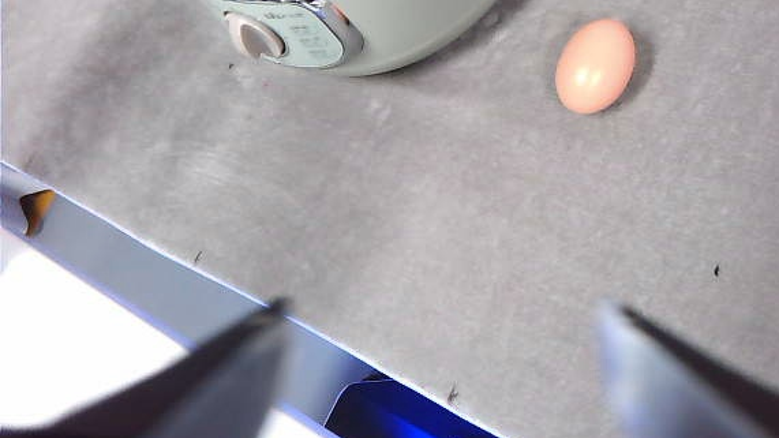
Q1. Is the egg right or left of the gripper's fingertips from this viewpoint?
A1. Right

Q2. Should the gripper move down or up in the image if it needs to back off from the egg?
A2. Down

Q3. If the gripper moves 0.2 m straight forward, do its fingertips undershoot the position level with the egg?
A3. Yes

